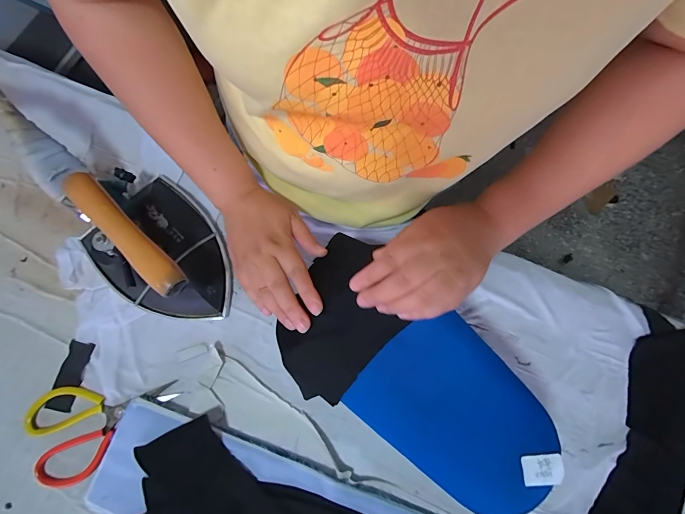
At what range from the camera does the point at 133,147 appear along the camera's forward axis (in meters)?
0.49

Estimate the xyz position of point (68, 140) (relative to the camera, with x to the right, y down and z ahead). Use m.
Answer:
(-0.396, -0.168, 0.493)

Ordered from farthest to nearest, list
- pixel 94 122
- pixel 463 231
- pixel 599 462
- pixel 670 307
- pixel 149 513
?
1. pixel 670 307
2. pixel 94 122
3. pixel 599 462
4. pixel 149 513
5. pixel 463 231

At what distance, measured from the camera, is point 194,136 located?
1.054ft

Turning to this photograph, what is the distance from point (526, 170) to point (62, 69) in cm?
129.5

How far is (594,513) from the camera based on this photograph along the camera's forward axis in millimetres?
408

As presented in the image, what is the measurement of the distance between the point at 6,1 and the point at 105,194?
0.88 metres

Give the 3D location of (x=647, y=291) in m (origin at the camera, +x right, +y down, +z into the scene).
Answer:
(1.187, 0.133, 1.329)

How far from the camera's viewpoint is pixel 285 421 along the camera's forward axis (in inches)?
16.72

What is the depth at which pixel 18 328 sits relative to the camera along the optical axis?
43.8 centimetres

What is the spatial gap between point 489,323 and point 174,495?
1.420ft

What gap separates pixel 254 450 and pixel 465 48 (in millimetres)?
437

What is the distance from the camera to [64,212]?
0.48 meters

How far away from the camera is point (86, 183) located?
1.166 feet

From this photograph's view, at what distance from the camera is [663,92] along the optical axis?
25.1cm

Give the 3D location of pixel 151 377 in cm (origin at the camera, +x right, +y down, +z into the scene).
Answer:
(-23.9, 15.1, 42.8)

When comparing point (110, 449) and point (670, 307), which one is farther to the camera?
point (670, 307)

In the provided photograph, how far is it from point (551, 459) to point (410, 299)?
197 mm

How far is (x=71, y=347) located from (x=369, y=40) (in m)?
0.49

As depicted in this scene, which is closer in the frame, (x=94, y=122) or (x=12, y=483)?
(x=12, y=483)

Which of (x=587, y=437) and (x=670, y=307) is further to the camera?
(x=670, y=307)

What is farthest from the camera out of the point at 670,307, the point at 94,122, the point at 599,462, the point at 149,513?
the point at 670,307

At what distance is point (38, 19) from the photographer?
0.93 m
